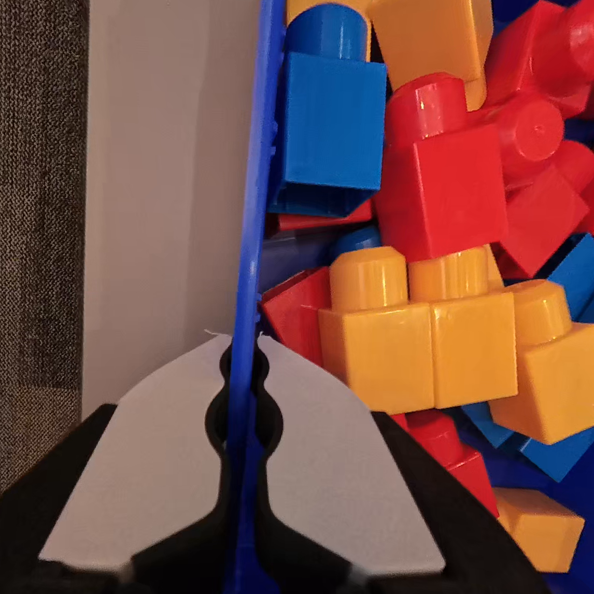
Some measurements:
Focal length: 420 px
- Find the distance between the blocks near (446, 338) and the camera.
- Around 6.0 inches
- How far away from the viewer does the spot at (465, 180) sit?
- Around 6.1 inches
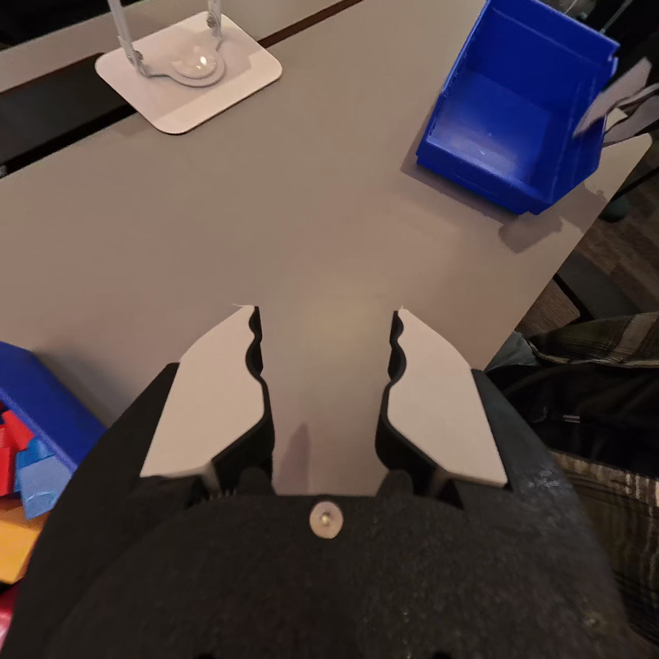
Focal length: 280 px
- Find the distance between the spot at (453, 286) and the camera.
- Around 15.2 inches
- How far away from the viewer does the empty blue bin near (499, 117) sit?
- Around 19.0 inches
